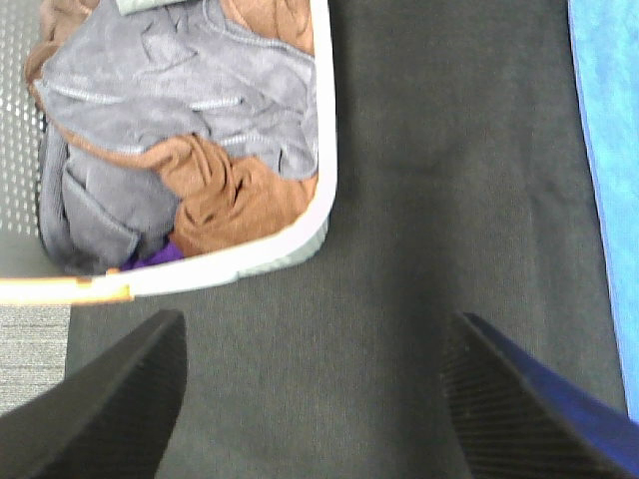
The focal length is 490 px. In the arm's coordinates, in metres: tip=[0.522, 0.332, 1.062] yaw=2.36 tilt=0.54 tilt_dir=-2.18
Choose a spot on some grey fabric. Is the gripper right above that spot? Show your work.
Grey fabric: pixel (464, 212)
Spot straight below the gripper: (344, 315)
Gap right in the image ≈ 0.109 m
Gap up in the image ≈ 0.096 m
Image right, in the arm's axes = (cos(yaw), sin(yaw)) = (cos(2.36), sin(2.36)) = (-0.710, 0.704)
Image up, in the arm's axes = (-sin(yaw), cos(yaw)) = (-0.704, -0.710)
Move = gap right × image right + gap up × image up = 0.109 × (-0.710, 0.704) + 0.096 × (-0.704, -0.710) = (-0.145, 0.009) m
Target = tip + move = (0.522, 0.332) + (-0.145, 0.009) = (0.377, 0.341) m
Length of the move = √((-0.145)² + 0.009²) = 0.145 m
Lined up (within 0.02 m)? 0.145 ≥ 0.02, so no
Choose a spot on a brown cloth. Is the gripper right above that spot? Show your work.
Brown cloth: pixel (274, 19)
Spot straight below the gripper: (344, 315)
Gap right in the image ≈ -0.063 m
Gap up in the image ≈ 0.258 m
Image right, in the arm's axes = (cos(yaw), sin(yaw)) = (cos(2.36), sin(2.36)) = (-0.710, 0.704)
Image up, in the arm's axes = (-sin(yaw), cos(yaw)) = (-0.704, -0.710)
Move = gap right × image right + gap up × image up = -0.063 × (-0.710, 0.704) + 0.258 × (-0.704, -0.710) = (-0.137, -0.228) m
Target = tip + move = (0.522, 0.332) + (-0.137, -0.228) = (0.385, 0.104) m
Length of the move = √((-0.137)² + (-0.228)²) = 0.266 m
Lined up (within 0.02 m)? 0.266 ≥ 0.02, so no
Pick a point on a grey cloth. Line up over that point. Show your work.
Grey cloth: pixel (105, 212)
Spot straight below the gripper: (344, 315)
Gap right in the image ≈ -0.193 m
Gap up in the image ≈ 0.082 m
Image right, in the arm's axes = (cos(yaw), sin(yaw)) = (cos(2.36), sin(2.36)) = (-0.710, 0.704)
Image up, in the arm's axes = (-sin(yaw), cos(yaw)) = (-0.704, -0.710)
Move = gap right × image right + gap up × image up = -0.193 × (-0.710, 0.704) + 0.082 × (-0.704, -0.710) = (0.079, -0.194) m
Target = tip + move = (0.522, 0.332) + (0.079, -0.194) = (0.601, 0.138) m
Length of the move = √(0.079² + (-0.194)²) = 0.209 m
Lined up to begin with (within 0.02 m)? 0.209 ≥ 0.02, so no
